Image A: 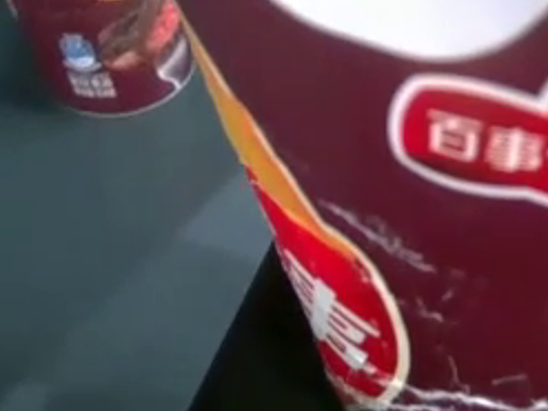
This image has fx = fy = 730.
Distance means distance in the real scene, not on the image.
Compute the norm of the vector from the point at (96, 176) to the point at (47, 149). 0.024 metres
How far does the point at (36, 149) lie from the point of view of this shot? 0.325 metres
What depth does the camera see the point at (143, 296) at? 0.292 metres
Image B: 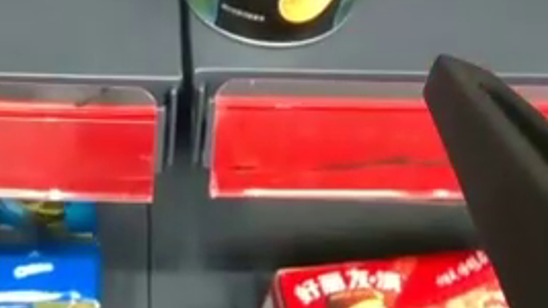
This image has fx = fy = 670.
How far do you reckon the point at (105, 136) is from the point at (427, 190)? 0.117 metres
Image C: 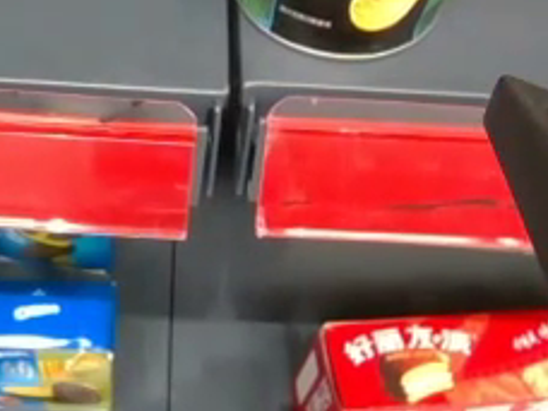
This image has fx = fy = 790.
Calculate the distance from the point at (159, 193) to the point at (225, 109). 0.032 metres
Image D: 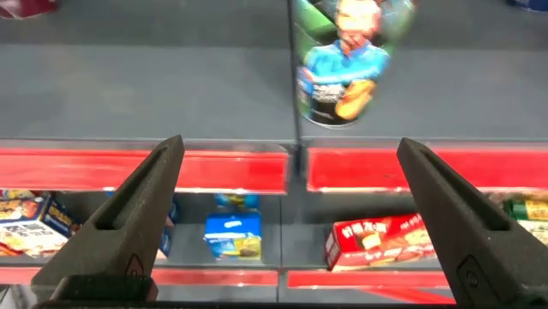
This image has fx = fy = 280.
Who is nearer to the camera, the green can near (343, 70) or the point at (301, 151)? The green can near (343, 70)
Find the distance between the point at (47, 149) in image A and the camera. 0.325 metres
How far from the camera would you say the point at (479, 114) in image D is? 0.248 metres
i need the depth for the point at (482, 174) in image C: 0.242 metres
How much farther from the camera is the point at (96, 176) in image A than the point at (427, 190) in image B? 0.058 metres
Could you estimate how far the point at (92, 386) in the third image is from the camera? 0.504 metres
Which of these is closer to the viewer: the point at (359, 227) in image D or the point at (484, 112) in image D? The point at (484, 112) in image D
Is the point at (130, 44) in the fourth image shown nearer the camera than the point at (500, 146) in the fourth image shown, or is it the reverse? The point at (500, 146) in the fourth image shown
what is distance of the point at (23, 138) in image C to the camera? 0.220 metres
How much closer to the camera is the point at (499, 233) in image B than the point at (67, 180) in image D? 0.132 metres
